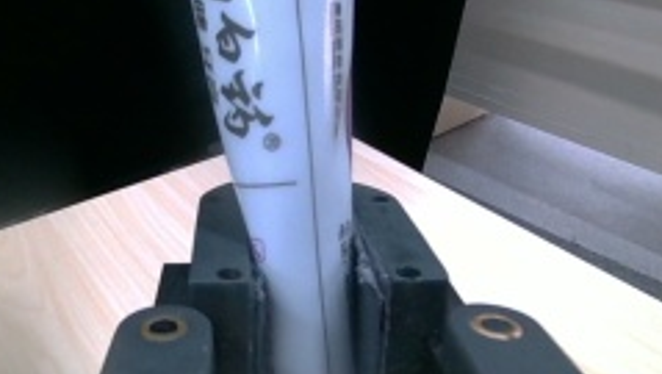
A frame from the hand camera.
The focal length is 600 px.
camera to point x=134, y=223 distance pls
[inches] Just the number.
18.9

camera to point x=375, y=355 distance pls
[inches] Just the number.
3.1

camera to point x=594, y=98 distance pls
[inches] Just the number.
59.7

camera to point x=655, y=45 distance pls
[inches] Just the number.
54.8

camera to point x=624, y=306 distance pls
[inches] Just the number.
17.1

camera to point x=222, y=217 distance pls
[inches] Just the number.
3.5

